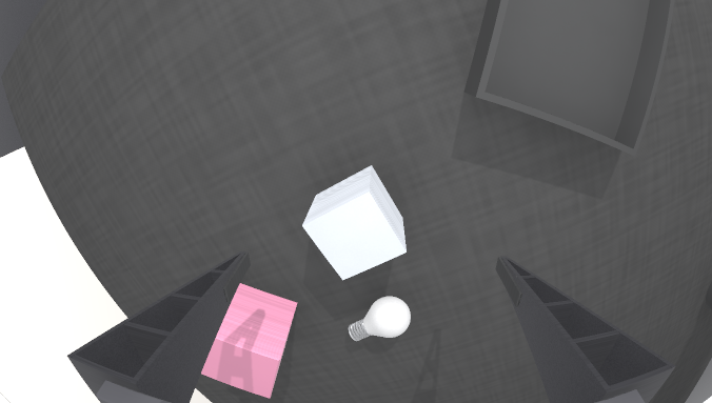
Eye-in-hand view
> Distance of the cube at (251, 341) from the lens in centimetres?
16.6 cm
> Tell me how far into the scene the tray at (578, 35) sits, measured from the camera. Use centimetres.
12.2 cm
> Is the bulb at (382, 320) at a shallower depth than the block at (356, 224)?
No
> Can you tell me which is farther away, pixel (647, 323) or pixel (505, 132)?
Pixel (647, 323)
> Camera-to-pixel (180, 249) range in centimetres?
19.7 cm
